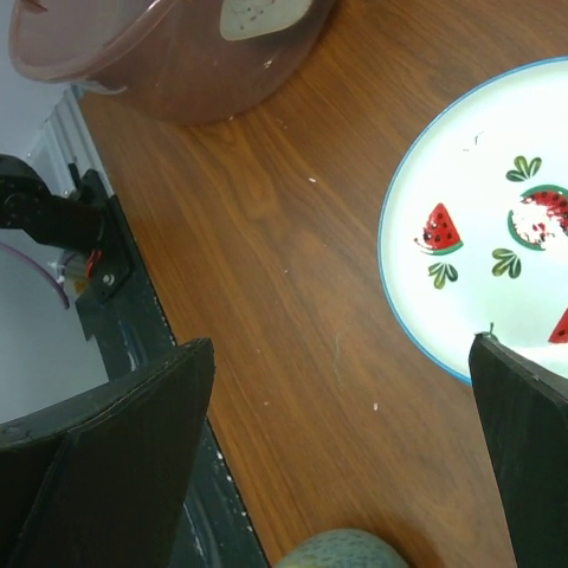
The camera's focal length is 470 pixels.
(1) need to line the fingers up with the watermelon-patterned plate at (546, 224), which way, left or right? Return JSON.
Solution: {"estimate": "right"}
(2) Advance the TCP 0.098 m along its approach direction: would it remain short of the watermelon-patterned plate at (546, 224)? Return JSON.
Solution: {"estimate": true}
